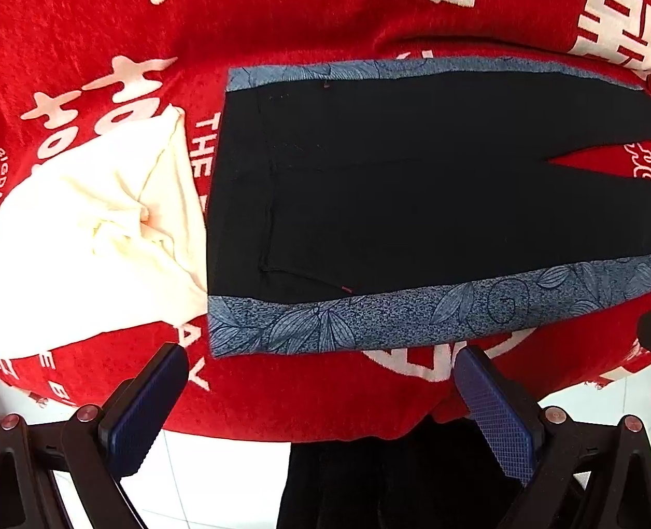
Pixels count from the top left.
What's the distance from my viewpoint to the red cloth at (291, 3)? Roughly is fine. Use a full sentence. The red cloth at (291, 3) has a depth from the camera of 37 cm.
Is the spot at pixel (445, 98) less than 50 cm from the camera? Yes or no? yes
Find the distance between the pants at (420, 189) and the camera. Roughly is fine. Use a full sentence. The pants at (420, 189) appears at a camera distance of 34 cm.
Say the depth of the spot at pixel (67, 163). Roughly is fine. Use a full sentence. The spot at pixel (67, 163) lies at roughly 41 cm from the camera.
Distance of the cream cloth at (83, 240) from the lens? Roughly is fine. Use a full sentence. The camera is separated from the cream cloth at (83, 240) by 38 cm.
